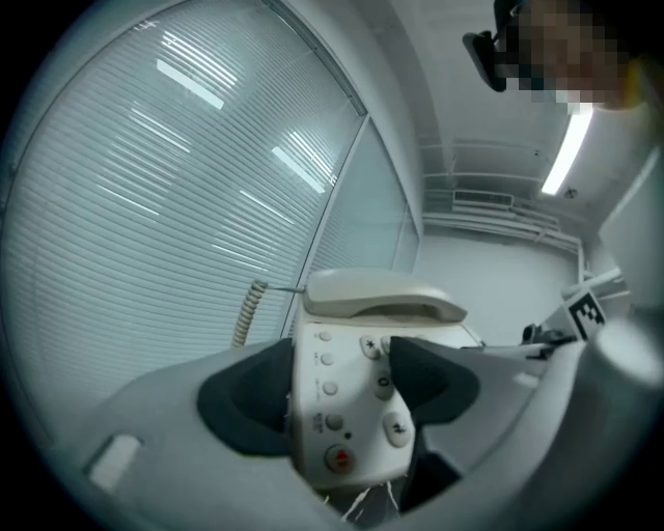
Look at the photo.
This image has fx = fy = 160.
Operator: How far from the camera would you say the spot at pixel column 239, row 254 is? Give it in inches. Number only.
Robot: 19.0
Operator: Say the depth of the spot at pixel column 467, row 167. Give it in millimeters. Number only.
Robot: 1767
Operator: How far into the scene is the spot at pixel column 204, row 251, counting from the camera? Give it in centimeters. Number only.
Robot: 39.3
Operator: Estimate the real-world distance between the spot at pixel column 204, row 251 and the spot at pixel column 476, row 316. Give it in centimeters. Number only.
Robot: 279.9
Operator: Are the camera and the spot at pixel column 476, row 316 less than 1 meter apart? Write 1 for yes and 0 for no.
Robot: 0
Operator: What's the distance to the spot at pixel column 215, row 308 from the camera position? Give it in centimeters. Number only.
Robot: 43.4
